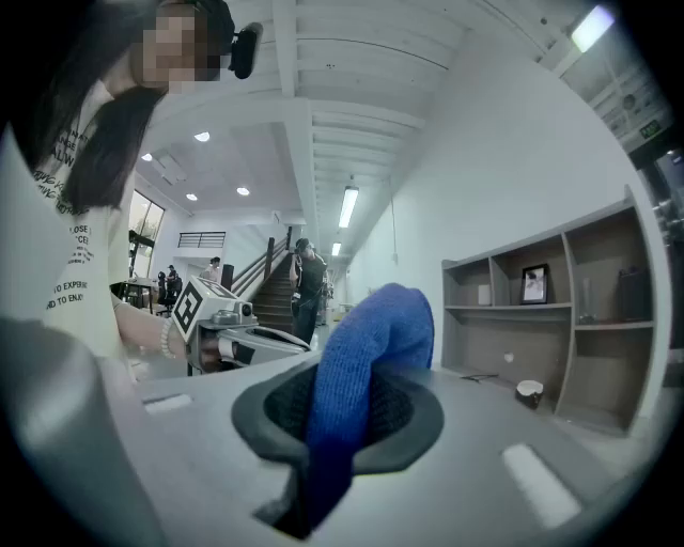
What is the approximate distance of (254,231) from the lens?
12.138 feet

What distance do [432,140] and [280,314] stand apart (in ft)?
12.333

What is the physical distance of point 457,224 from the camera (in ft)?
3.027

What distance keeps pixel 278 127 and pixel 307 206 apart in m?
1.460

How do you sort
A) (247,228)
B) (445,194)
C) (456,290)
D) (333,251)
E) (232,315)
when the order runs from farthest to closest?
(333,251) → (247,228) → (445,194) → (456,290) → (232,315)

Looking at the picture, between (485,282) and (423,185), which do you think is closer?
(485,282)

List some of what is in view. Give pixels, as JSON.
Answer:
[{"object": "cloth", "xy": [363, 385]}]

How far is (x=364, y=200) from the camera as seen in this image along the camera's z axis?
2.813 metres

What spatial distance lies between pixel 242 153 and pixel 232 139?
35.0 cm

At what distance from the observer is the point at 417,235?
1.458m

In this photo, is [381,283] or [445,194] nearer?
[445,194]

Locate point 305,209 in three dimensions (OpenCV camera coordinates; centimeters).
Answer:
(-71.2, -115.3, 283.2)

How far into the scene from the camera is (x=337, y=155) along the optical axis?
1871mm

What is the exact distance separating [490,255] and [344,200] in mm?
2114

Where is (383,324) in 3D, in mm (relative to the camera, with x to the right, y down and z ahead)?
(23, 30, 89)

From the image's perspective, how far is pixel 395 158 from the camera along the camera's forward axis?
6.100ft

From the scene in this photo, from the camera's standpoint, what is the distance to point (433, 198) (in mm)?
1189

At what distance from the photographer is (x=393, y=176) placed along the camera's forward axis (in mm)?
2027
